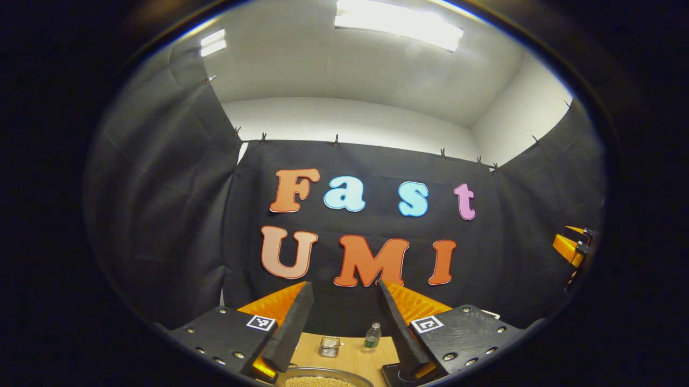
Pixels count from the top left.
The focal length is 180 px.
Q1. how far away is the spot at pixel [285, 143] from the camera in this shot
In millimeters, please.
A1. Roughly 1103 mm.

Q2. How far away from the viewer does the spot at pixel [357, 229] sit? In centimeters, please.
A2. That's 81.4 cm.

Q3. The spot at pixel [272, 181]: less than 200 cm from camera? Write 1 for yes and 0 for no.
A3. 1

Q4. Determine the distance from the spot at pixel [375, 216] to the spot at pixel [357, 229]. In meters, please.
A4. Looks like 0.114 m.

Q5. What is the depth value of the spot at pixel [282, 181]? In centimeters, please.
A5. The depth is 97.3 cm.

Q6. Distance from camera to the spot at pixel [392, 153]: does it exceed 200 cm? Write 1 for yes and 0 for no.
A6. 0

